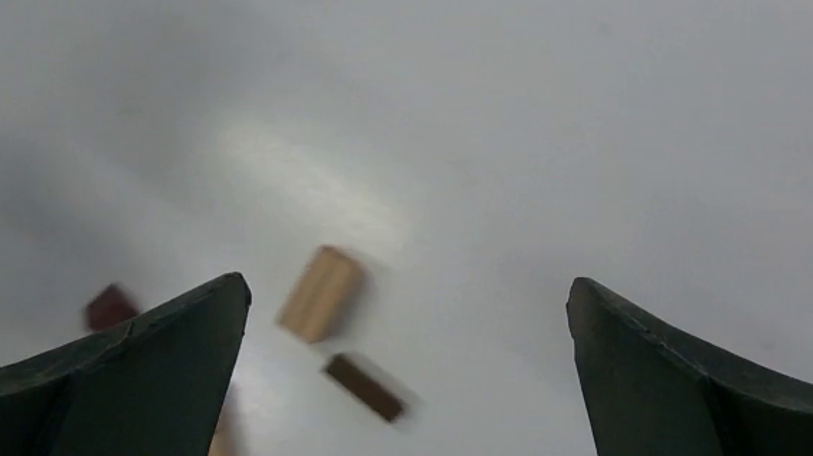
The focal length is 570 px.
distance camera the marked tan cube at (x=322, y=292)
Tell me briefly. 387 mm from the camera.
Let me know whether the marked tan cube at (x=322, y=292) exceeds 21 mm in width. Yes.
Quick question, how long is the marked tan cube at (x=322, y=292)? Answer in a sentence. I'd put the marked tan cube at (x=322, y=292) at 62 mm.
